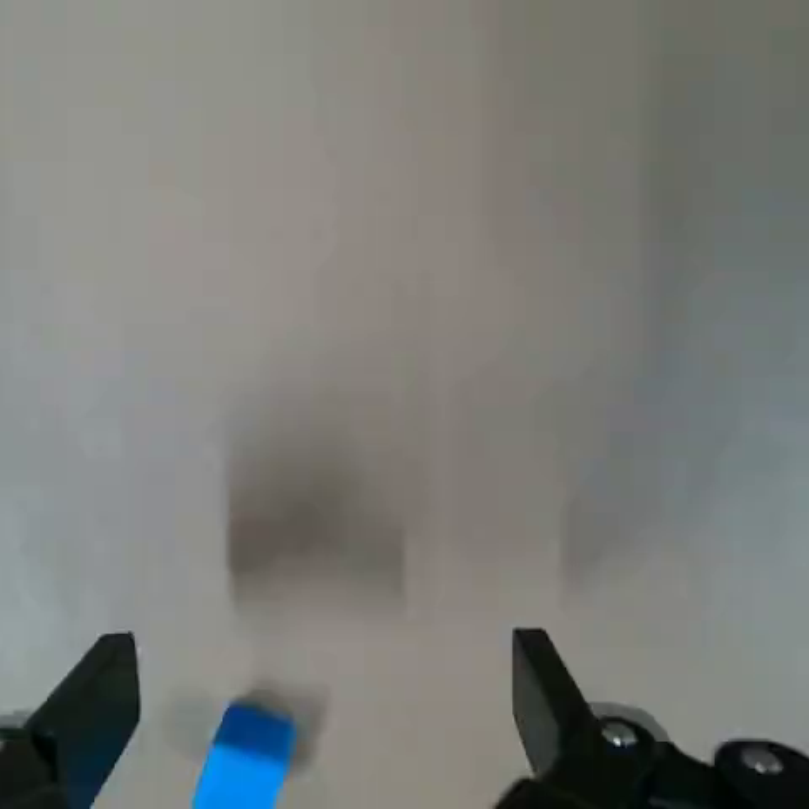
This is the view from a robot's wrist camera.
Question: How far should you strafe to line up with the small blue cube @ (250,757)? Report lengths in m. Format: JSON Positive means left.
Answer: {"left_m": 0.020}

